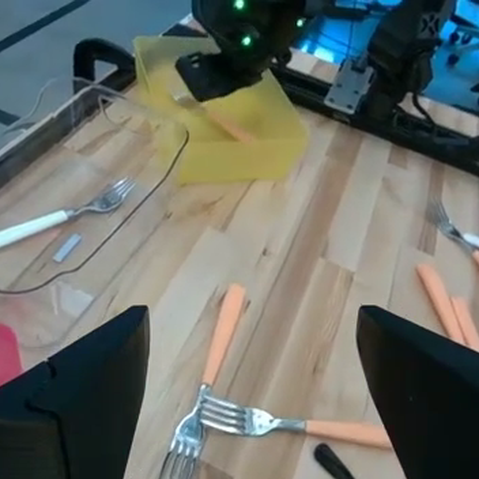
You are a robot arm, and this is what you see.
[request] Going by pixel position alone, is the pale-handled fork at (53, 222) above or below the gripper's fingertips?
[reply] above
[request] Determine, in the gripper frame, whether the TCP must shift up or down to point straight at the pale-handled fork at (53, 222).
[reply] down
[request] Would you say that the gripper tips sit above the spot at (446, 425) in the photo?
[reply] yes
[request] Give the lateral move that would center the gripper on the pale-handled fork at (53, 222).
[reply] left by 182mm
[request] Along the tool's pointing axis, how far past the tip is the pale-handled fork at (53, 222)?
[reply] 352mm
